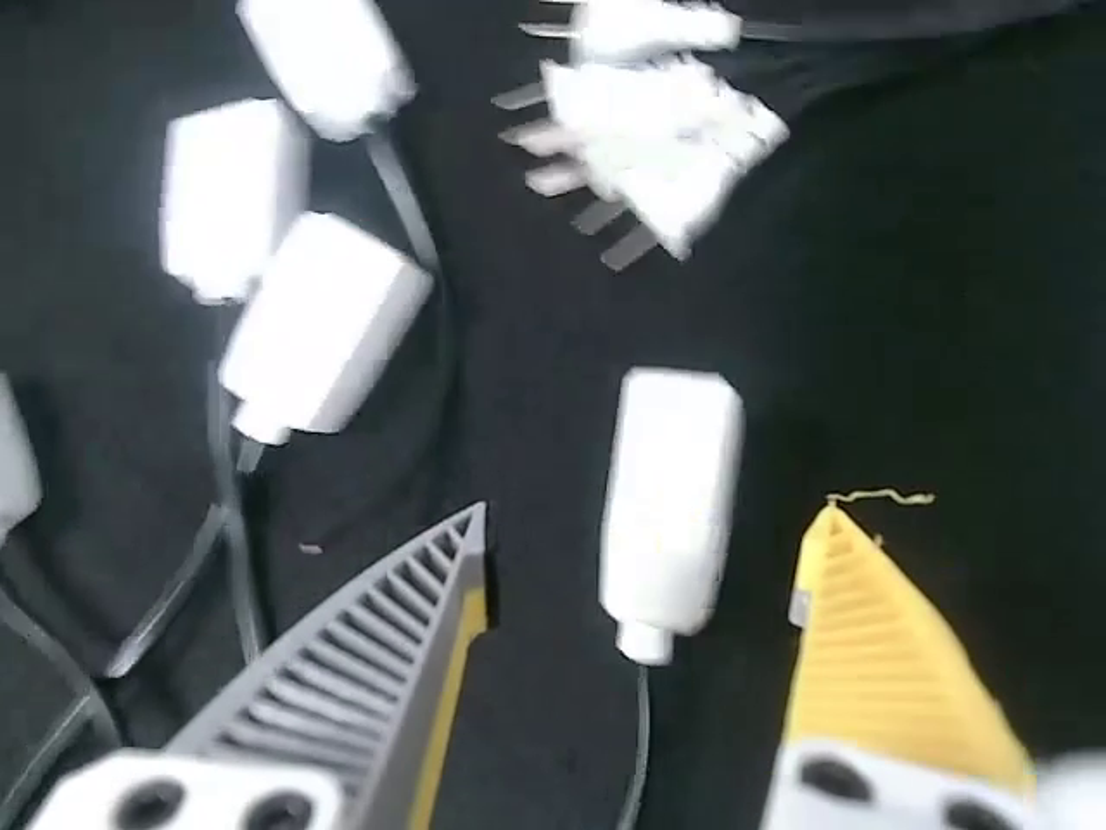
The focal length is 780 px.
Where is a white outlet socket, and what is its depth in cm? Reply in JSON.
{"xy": [673, 502], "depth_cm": 16.7}
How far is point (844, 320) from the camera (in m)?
0.187
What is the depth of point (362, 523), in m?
0.205
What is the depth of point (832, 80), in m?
0.206
